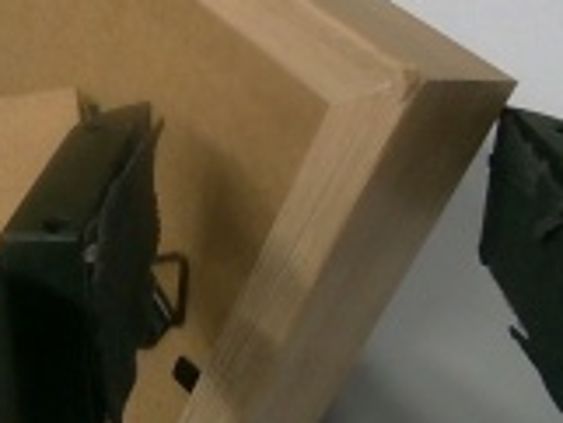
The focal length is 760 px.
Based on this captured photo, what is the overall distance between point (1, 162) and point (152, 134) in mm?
40

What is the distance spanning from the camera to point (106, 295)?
75 mm

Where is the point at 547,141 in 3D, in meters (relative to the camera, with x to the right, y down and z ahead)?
(0.031, -0.008, 0.090)

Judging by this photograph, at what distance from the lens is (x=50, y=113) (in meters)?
0.11

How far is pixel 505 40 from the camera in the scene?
0.679 feet

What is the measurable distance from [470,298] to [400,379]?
0.02 m

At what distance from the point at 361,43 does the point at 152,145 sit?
0.03 meters

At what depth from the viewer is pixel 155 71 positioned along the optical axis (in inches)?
4.17

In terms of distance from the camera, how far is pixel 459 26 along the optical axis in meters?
0.21

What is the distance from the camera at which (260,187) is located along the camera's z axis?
0.305ft

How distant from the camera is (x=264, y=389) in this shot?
90 mm

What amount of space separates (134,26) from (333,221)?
0.05m

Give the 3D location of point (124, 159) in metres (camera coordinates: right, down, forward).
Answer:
(-0.018, -0.006, 0.085)

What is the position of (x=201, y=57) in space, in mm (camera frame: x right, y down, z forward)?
(-10, -20, 97)

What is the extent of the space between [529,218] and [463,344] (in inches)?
3.38

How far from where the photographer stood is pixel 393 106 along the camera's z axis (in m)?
0.08

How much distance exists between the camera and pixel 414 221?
93 mm
